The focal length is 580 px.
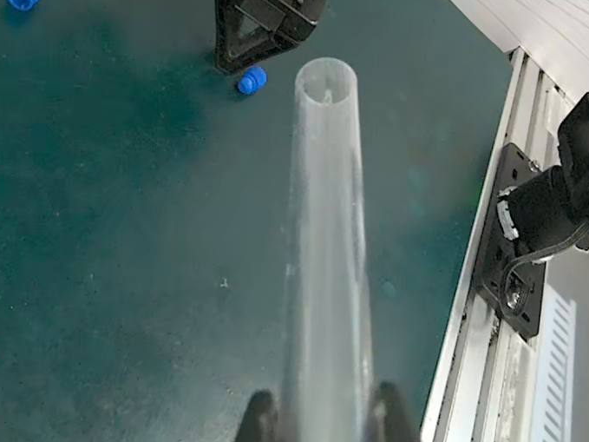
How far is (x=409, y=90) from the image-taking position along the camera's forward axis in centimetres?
56.6

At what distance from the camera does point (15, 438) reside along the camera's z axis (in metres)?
0.281

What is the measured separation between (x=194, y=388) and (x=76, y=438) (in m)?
0.062

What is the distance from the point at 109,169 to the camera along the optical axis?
353mm

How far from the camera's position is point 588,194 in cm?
45.1

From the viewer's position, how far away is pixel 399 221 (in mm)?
480

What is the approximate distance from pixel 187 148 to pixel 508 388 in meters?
0.295

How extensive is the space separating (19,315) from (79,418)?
5.3 centimetres

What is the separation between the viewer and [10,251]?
307 millimetres

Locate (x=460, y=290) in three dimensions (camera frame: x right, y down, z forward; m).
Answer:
(0.134, 0.048, 0.487)

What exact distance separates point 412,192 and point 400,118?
75 millimetres

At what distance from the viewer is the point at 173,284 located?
13.73 inches

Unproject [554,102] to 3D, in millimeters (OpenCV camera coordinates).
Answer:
(338, -146, 735)

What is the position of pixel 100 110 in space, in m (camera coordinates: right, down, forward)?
(-0.121, -0.067, 0.364)

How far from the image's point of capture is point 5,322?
0.967 ft

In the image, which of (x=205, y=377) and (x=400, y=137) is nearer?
(x=205, y=377)

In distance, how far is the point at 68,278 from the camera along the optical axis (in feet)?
1.043

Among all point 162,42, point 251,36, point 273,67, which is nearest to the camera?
point 251,36

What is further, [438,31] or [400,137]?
[438,31]

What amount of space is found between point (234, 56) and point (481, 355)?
281 mm

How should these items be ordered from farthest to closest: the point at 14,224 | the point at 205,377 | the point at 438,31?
1. the point at 438,31
2. the point at 205,377
3. the point at 14,224

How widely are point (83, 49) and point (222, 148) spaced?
0.110m
